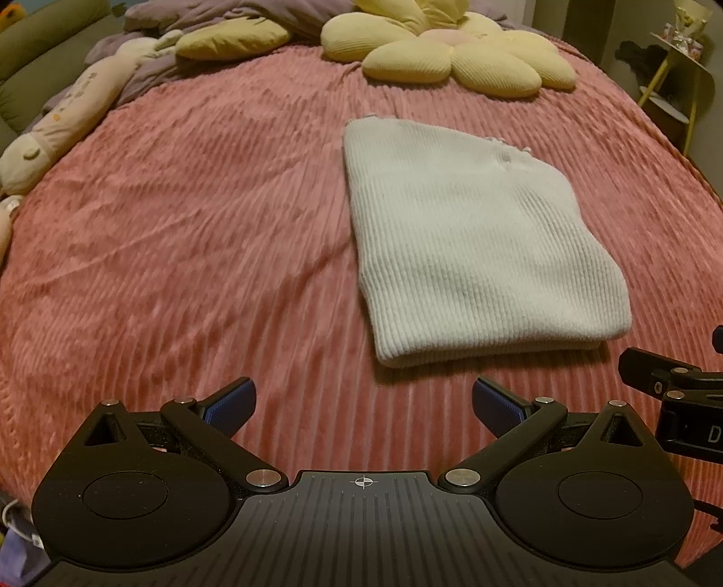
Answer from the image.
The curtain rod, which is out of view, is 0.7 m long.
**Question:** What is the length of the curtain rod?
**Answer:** 0.7 m

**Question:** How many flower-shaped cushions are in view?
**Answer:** There is one flower-shaped cushion.

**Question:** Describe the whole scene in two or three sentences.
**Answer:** A black two-fingered gripper is open above a bed with a reddish-pink ribbed cover, where a folded whitish knitted cloth lies. Behind the cloth are a yellow flower-shaped cushion, a long cream plush toy and some purplish bedding. A small side table with yellow legs stands at the upper right.

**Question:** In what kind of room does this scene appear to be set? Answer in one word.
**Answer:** Bedroom

**Question:** please estimate depth for point <109, 125>
I need it in cm.
**Answer:** Approximately 53.1 cm.

**Question:** Compute the depth of point <381, 276> in camera coordinates. I need it in cm.
**Answer:** Roughly 23.0 cm.

**Question:** Which is at less depth: the bed near <181, 226> or point <598, 377>?
**Answer:** Point <598, 377>.

**Question:** Which one is more distant from the lens: point <376, 173> or point <294, 173>?
**Answer:** Point <294, 173> is more distant.

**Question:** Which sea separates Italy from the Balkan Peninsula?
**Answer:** The Adriatic Sea

